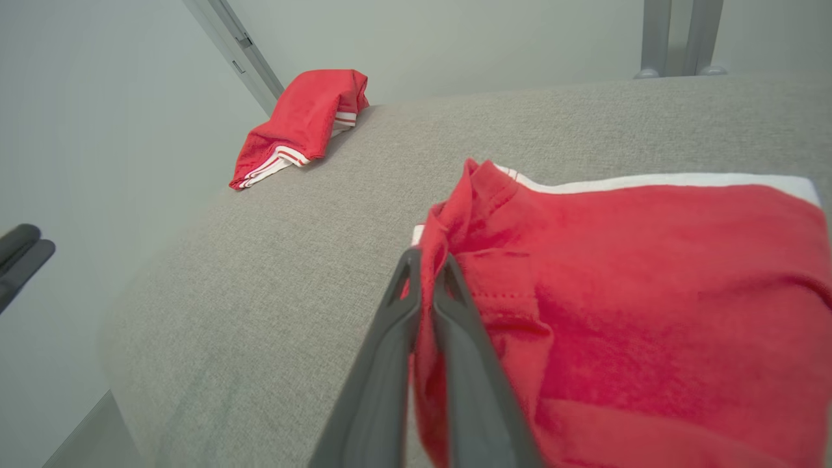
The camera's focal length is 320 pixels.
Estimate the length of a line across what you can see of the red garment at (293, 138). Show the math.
Actual span ≈ 21.1 cm
Edge pixels: (259, 180), (351, 69)
Span in the image = √((351 - 259)² + (180 - 69)²) = 144 px
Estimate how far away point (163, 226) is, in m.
0.787
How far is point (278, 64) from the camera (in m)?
0.952
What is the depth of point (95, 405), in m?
0.755
